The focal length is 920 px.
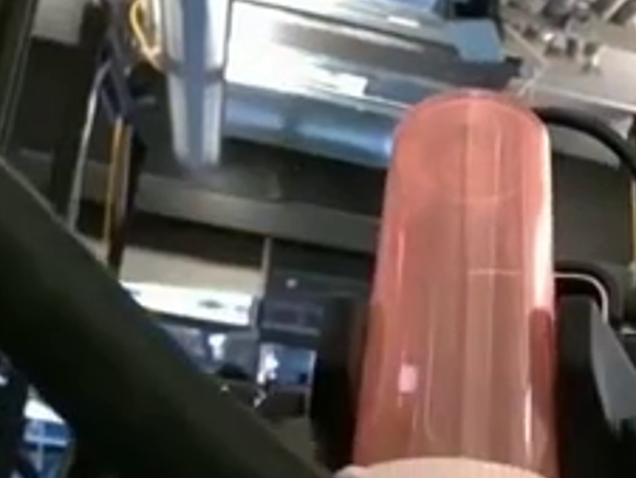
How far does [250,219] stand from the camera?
16.783ft

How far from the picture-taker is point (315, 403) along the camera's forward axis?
10.8 cm

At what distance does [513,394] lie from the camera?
0.319 feet

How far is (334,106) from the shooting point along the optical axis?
5.094 meters

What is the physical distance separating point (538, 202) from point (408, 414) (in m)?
0.038

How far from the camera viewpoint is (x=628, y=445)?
100 mm

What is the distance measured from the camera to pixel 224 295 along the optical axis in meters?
5.004

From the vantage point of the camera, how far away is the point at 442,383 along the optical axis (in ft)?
0.321

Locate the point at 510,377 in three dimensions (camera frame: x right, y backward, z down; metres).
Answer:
(0.021, -0.098, 0.015)

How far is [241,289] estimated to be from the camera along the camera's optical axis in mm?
5016

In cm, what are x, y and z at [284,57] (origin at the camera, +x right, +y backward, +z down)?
(-15.4, -467.0, -89.2)

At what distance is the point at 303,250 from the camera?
16.768 ft

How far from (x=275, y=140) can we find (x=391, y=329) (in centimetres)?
514.6

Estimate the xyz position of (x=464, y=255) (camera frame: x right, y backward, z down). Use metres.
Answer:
(0.018, -0.109, 0.002)

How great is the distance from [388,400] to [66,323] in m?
0.052
